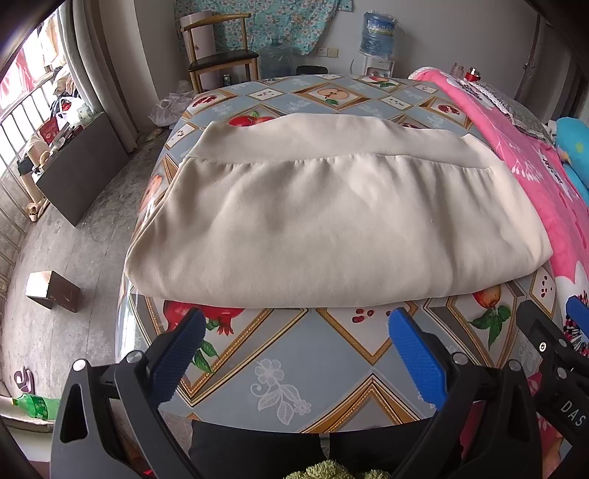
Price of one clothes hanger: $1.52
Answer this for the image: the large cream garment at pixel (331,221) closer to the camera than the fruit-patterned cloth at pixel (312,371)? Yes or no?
No

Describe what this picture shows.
A beige garment lies spread out on a table with a patterned covering, with black and blue gripper parts in the foreground and a chair and a large blue water bottle in the background.

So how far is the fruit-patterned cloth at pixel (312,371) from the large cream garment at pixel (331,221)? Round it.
Approximately 13 cm.

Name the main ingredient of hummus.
Chickpeas

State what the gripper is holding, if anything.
Nothing

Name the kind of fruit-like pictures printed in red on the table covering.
Red fruits with green leaves

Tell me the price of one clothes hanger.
One clothes hanger costs $1.52.

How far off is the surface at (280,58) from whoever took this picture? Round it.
It's roughly 123 cm from the lens.

